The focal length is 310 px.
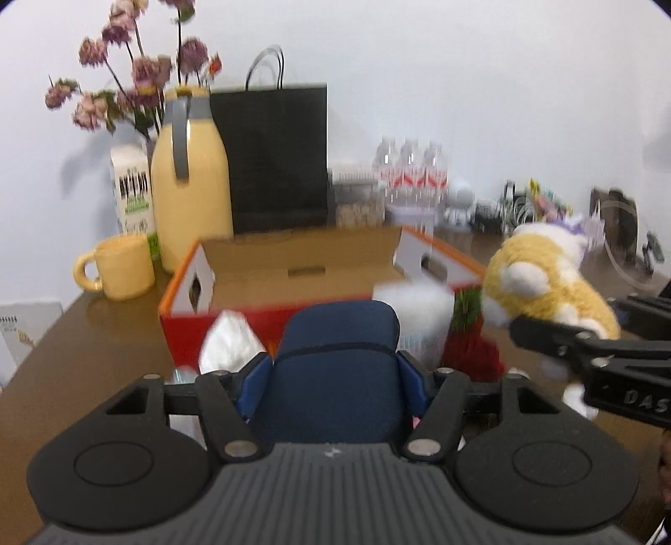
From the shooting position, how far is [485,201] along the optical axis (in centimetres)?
82.0

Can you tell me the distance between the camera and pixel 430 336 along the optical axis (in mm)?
240

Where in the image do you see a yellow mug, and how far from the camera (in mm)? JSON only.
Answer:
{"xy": [122, 268], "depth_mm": 384}

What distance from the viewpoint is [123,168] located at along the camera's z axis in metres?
0.46

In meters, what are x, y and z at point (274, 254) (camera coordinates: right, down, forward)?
(-0.088, -0.038, 0.462)

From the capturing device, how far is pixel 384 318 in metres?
0.16

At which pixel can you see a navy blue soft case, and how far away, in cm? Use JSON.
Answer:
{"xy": [335, 335], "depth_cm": 14.5}

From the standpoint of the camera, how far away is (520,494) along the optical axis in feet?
0.13

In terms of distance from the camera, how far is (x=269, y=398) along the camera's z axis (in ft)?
0.39

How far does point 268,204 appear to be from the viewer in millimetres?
609

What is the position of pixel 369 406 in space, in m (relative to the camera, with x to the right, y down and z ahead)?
(0.013, 0.047, 0.109)

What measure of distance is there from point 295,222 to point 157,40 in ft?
1.91

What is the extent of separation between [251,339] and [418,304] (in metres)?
0.13

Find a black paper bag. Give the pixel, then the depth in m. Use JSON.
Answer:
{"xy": [276, 154], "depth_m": 0.576}

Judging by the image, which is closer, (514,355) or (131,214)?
(514,355)

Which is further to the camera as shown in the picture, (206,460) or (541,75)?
(541,75)

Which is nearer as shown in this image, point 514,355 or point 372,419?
point 372,419

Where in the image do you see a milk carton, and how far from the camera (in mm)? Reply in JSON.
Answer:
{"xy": [132, 188], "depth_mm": 485}

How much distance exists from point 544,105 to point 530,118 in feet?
0.31

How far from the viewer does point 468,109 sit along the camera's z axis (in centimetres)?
70.1

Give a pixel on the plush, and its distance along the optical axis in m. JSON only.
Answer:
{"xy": [545, 268], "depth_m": 0.144}

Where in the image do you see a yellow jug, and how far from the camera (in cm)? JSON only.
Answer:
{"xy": [188, 180], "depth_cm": 42.6}

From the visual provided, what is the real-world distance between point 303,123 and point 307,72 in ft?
0.59
